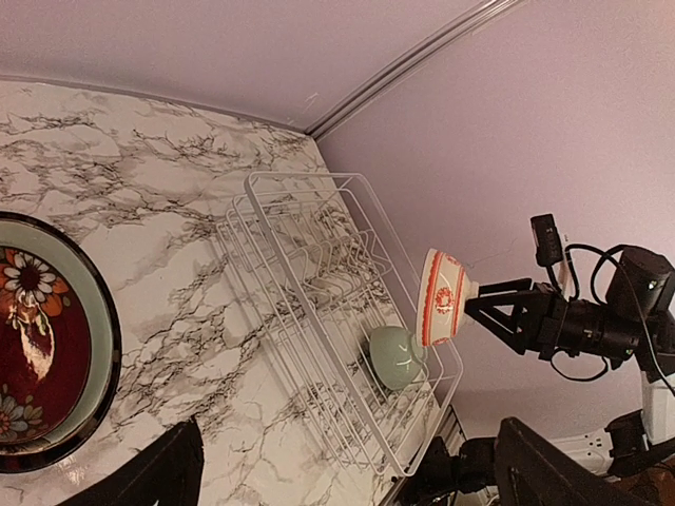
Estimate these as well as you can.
**Question:** Is the red plate at x=45, y=339 on the gripper's right or left side?
**Answer:** Left

**Question:** How much distance separates the camera from the red plate at x=45, y=339?
**Answer:** 8.5 inches

